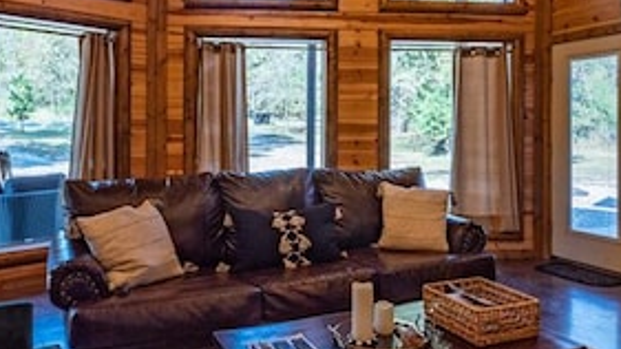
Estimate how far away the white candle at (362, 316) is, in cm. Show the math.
Endpoints: (363, 281), (361, 343)
Physical size ≈ 23.5 cm
Size in pixels = sqrt((363 - 361)^2 + (343 - 281)^2) = 62 px
Focal length ≈ 600 px
Depth = focal length * physical size / size in pixels = 600 * 23.5 / 62 = 227.4 cm
